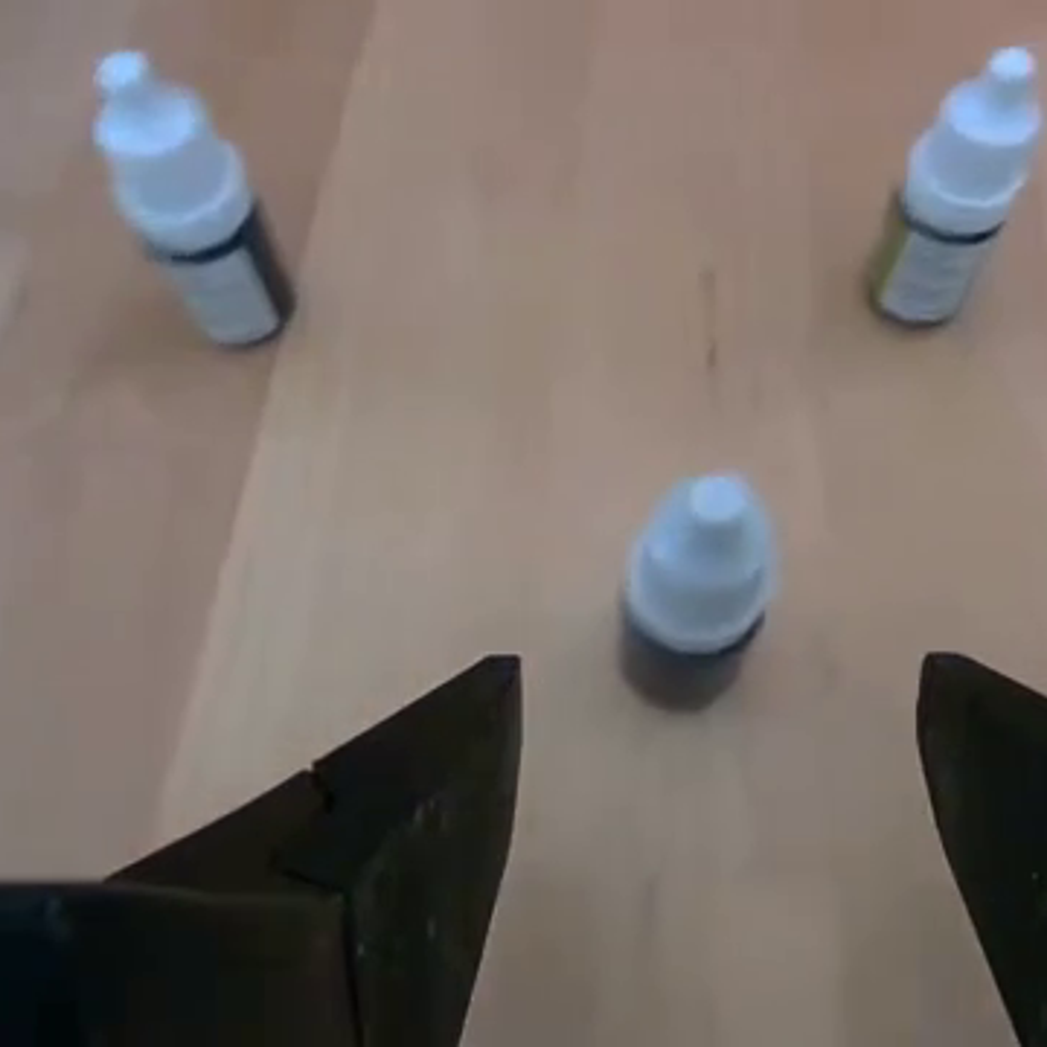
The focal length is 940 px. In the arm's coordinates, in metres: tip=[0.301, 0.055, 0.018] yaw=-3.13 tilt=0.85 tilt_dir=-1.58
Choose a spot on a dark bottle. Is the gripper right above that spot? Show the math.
Dark bottle: at (696, 577)
Going straight down, the gripper lands at: (711, 763)
Offset right in the image ≈ -0.005 m
Offset up in the image ≈ 0.011 m
Image right, in the arm's axes = (cos(yaw), sin(yaw)) = (cos(-3.13), sin(-3.13)) = (-1.000, -0.012)
Image up, in the arm's axes = (-sin(yaw), cos(yaw)) = (0.012, -1.000)
Move = offset right * image right + offset up * image up = -0.005 * (-1.000, -0.012) + 0.011 * (0.012, -1.000) = (0.005, -0.011) m
Goal = tip + move = (0.301, 0.055) + (0.005, -0.011) = (0.306, 0.044) m
Distance to move = sqrt(0.005^2 + (-0.011)^2) = 0.012 m
Lined up (within 0.02 m)? 0.012 < 0.02, so yes
